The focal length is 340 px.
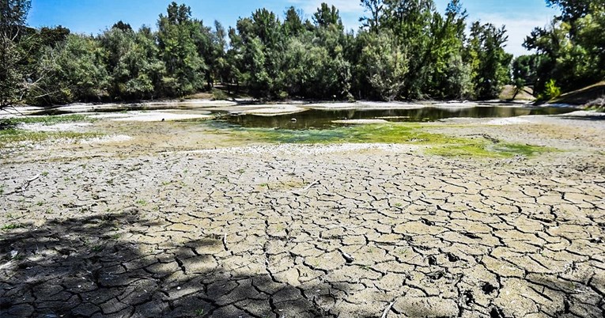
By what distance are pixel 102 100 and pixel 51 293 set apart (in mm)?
60846

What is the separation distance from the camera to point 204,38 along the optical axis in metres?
70.6

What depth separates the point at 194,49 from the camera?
63.1 meters

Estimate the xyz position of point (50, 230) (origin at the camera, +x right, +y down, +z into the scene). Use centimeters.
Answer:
(-401, 114, 537)

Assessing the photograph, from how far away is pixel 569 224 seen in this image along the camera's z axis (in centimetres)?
511

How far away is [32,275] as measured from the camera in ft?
13.4

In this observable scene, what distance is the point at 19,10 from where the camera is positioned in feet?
63.5

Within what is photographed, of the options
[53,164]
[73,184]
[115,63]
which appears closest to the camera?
[73,184]

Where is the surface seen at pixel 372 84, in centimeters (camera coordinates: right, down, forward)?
(1084, -1151, 5209)

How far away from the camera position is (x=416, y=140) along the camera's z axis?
575 inches

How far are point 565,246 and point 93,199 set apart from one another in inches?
319

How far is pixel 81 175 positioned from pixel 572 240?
10.5 metres

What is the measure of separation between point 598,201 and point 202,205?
7.25 m

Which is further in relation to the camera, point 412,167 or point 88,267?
point 412,167

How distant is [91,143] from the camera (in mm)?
14711

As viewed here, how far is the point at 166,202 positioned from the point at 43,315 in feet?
11.5

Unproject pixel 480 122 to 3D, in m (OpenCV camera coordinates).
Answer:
(11.61, -2.40, 22.08)

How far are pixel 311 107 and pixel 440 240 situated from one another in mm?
39070

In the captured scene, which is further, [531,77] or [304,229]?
[531,77]

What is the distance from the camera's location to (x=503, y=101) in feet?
172

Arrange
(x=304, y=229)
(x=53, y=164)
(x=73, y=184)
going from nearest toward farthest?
(x=304, y=229), (x=73, y=184), (x=53, y=164)

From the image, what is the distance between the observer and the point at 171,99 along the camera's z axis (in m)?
59.6

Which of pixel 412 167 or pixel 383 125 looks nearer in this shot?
pixel 412 167
